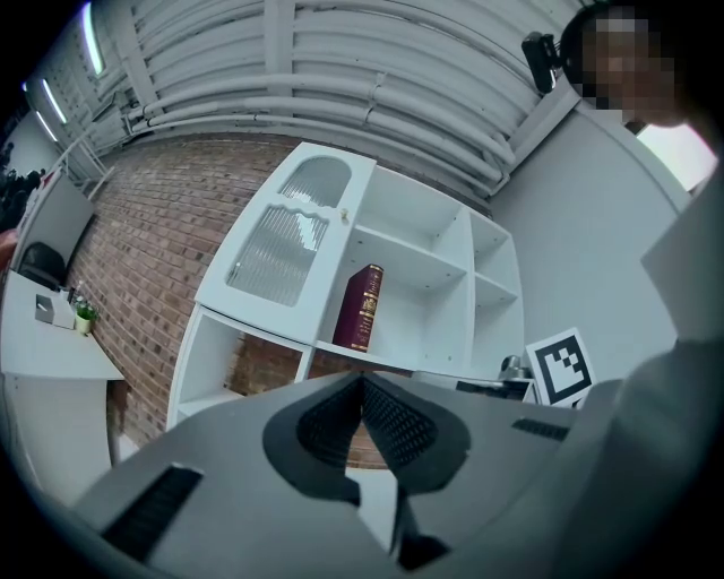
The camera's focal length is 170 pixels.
The book at x=358, y=308 and point x=507, y=310: which one is nearer to the camera?
The book at x=358, y=308
Depth estimate for point x=216, y=260, please.
About 33.2 cm
Is point x=339, y=370 less than 120 cm from the camera?
Yep
does point x=248, y=167 exceed 70 cm in distance from the camera
Yep
Can you tell me whether point x=351, y=286 or point x=201, y=291 is closer to the camera?
Point x=201, y=291
